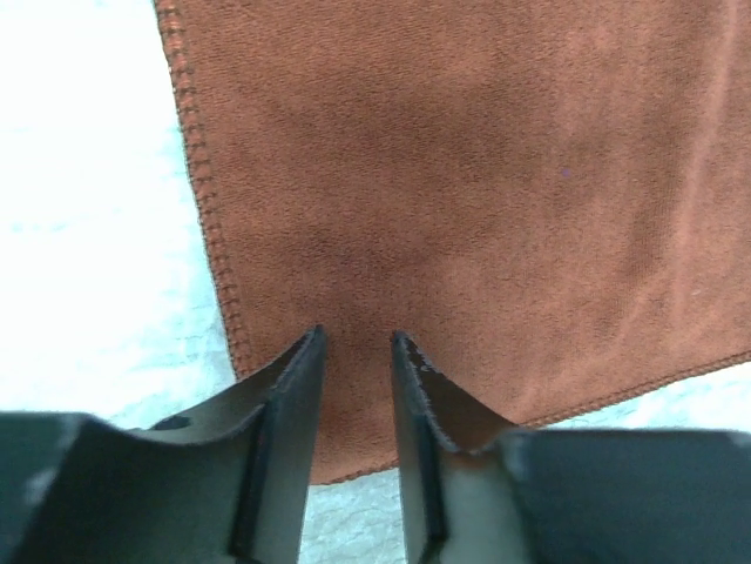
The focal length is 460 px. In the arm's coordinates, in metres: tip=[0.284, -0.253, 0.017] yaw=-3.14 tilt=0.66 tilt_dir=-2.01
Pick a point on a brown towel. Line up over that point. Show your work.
Brown towel: pixel (507, 181)
Where the gripper would land: (352, 335)
Gap right in the picture ≈ 0.052 m
Gap up in the picture ≈ 0.049 m
Picture right, in the arm's axes = (cos(yaw), sin(yaw)) = (cos(-3.14), sin(-3.14)) = (-1.000, -0.002)
Picture up, in the arm's axes = (-sin(yaw), cos(yaw)) = (0.002, -1.000)
Move = gap right · picture right + gap up · picture up = 0.052 · (-1.000, -0.002) + 0.049 · (0.002, -1.000) = (-0.052, -0.049) m
Goal = tip + move = (0.284, -0.253) + (-0.052, -0.049) = (0.232, -0.302) m
Distance to move = √((-0.052)² + (-0.049)²) = 0.071 m
Lined up before moving (within 0.02 m)? 0.071 ≥ 0.02, so no
